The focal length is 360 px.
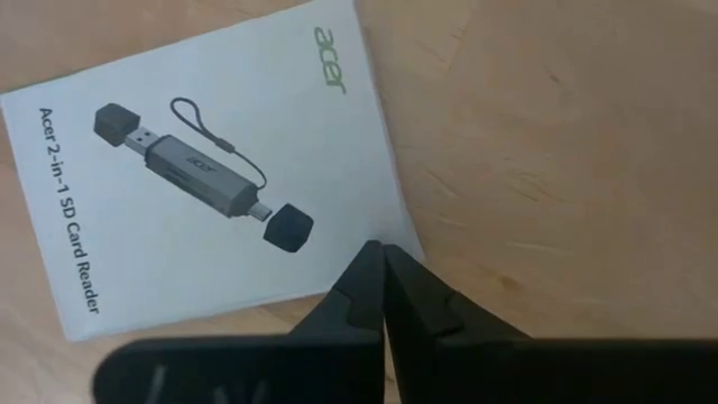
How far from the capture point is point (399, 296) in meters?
0.079

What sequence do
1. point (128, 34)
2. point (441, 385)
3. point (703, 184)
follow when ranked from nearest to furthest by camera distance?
1. point (441, 385)
2. point (703, 184)
3. point (128, 34)

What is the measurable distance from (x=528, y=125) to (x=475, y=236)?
0.117 feet

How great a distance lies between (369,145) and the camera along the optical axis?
0.102 meters

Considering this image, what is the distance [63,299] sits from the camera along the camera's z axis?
0.109 metres

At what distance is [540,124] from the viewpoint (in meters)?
0.104

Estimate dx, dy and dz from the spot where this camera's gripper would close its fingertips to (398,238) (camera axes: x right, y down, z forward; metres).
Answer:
(0.001, -0.007, -0.004)

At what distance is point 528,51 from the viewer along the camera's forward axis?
0.106 metres

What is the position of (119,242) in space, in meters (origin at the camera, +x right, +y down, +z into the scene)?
(-0.071, 0.013, 0.107)

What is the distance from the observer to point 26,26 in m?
0.148

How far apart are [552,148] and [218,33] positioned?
0.102 meters

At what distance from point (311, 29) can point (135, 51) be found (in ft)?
0.258

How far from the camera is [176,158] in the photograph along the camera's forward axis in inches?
4.14

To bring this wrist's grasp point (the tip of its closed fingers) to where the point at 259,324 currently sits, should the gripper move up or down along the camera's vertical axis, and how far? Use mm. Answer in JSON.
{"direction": "down", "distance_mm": 20}

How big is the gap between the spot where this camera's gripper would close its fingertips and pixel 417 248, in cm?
0.9

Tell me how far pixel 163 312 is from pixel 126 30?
0.106 m

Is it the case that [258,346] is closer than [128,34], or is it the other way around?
[258,346]

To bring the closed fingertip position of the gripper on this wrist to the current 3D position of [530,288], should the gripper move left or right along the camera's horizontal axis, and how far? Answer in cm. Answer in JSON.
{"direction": "right", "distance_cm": 3.9}

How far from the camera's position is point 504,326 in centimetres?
6.2

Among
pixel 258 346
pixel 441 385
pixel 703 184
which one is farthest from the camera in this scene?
pixel 703 184

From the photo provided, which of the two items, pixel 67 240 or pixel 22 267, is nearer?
pixel 67 240

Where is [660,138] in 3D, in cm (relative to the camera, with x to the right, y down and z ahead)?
(8.2, -1.7, 9.8)

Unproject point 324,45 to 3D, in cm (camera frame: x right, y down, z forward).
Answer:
(-0.9, -4.3, 10.2)

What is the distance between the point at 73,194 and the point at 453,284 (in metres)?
0.117

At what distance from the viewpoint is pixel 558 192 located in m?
0.103
